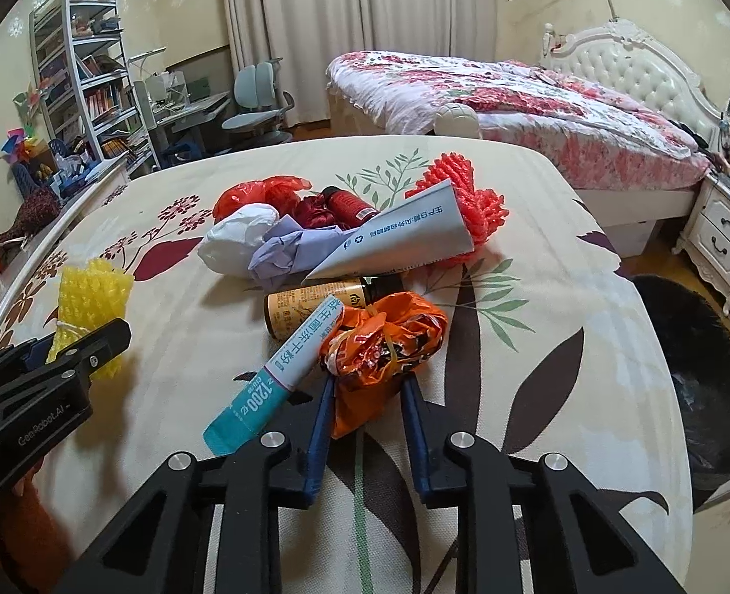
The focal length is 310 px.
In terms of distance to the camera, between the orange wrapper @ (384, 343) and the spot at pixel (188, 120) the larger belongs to the spot at pixel (188, 120).
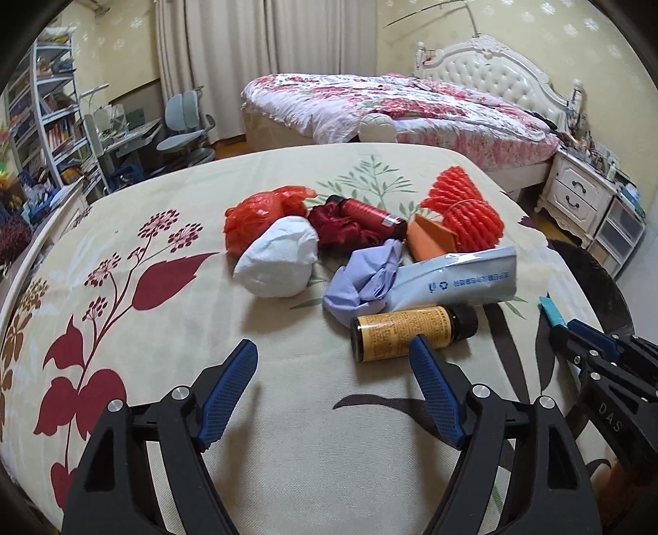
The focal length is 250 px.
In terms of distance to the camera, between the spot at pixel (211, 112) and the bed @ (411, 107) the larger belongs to the spot at pixel (211, 112).
